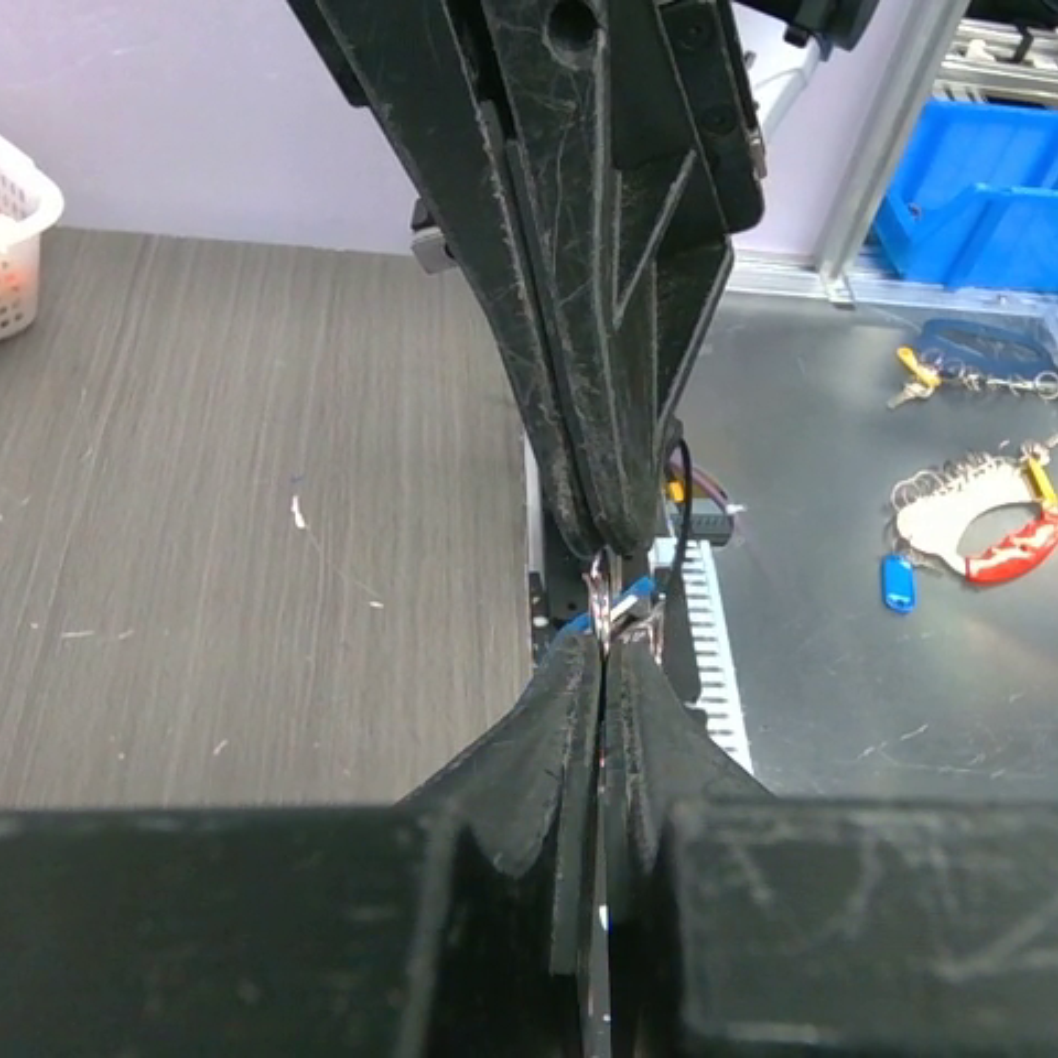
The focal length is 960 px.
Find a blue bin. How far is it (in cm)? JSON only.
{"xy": [1019, 197], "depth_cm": 83.6}
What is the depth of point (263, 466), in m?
0.65
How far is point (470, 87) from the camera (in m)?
0.14
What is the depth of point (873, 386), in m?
0.81
